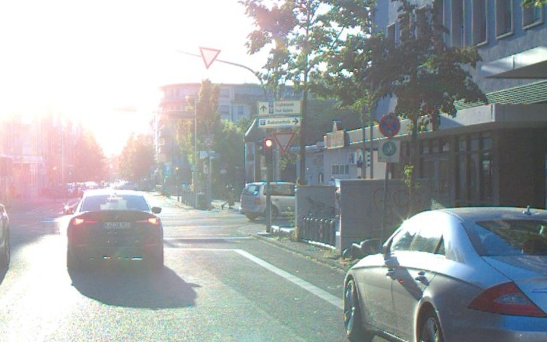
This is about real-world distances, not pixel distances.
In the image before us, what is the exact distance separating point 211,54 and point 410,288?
28114 mm

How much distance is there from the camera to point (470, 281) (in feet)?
26.7

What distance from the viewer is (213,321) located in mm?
12322

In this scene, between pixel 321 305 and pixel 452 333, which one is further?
pixel 321 305

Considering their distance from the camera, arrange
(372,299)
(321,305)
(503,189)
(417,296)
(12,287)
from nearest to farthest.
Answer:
(417,296) < (372,299) < (321,305) < (12,287) < (503,189)

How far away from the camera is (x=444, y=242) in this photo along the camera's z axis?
895cm

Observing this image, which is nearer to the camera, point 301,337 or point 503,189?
point 301,337

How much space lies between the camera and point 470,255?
27.2ft

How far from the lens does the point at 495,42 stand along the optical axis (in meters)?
28.7

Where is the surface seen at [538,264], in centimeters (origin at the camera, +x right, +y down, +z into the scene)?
(184, 63, 779)

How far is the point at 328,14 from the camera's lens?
30.7m

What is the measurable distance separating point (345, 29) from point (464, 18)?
139 inches

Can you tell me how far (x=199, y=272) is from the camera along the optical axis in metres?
19.6

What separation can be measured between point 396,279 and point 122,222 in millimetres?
10920

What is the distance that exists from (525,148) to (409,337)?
19.5 metres

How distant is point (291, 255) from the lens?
2513 cm

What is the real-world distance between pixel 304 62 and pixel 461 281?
2402 cm

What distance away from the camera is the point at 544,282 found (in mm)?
7676

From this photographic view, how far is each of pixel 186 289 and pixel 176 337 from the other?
5.18m

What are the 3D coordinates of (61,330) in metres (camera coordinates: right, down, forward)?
(-2.25, 1.62, 11.27)

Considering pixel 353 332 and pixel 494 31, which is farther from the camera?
pixel 494 31

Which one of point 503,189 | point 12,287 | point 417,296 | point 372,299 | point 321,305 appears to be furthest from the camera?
point 503,189

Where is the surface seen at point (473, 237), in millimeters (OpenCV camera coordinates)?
(1534, 495, 8540)
